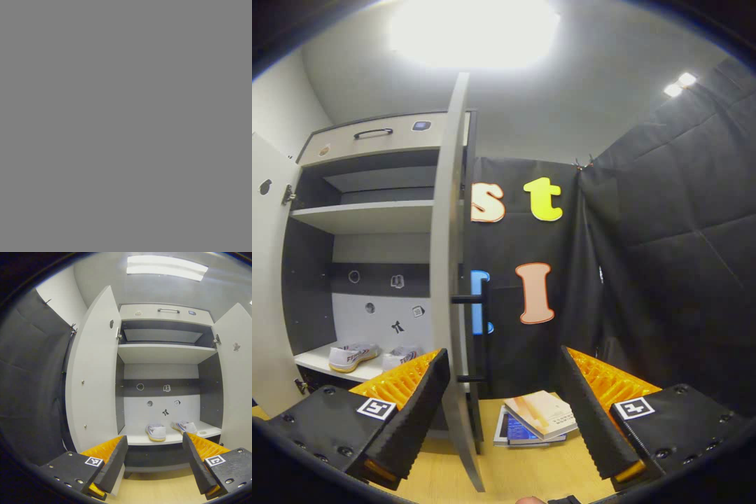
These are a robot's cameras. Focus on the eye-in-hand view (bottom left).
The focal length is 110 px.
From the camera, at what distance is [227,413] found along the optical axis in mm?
292

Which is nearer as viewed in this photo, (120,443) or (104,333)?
(120,443)

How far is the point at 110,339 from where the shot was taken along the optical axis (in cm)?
36.8

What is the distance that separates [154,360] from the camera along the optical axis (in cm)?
61.4

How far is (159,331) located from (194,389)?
1.504 ft

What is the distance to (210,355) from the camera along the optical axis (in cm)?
43.4

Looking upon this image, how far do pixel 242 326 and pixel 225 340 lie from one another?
12.7 cm

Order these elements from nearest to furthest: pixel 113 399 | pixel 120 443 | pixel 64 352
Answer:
pixel 120 443
pixel 113 399
pixel 64 352

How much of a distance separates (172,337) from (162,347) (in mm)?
276

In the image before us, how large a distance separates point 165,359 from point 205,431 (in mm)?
479

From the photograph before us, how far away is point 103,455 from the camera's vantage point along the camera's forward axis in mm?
90

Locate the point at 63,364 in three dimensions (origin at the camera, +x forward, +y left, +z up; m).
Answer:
(1.041, 0.673, 0.157)

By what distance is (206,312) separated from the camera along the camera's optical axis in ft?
1.366

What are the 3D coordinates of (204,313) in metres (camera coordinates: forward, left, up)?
(0.418, -0.408, 0.437)

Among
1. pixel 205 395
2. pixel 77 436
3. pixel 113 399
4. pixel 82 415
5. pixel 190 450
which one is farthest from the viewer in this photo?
pixel 205 395

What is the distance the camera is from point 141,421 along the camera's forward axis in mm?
624

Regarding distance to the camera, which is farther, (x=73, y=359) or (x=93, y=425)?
(x=93, y=425)

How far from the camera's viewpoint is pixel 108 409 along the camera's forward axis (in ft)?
1.124

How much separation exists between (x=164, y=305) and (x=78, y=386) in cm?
61.3

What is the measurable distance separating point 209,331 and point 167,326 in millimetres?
236

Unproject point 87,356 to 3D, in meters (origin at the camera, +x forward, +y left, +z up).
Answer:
(0.230, 0.087, 0.052)

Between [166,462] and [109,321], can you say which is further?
[166,462]

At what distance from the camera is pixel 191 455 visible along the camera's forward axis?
2.74 inches
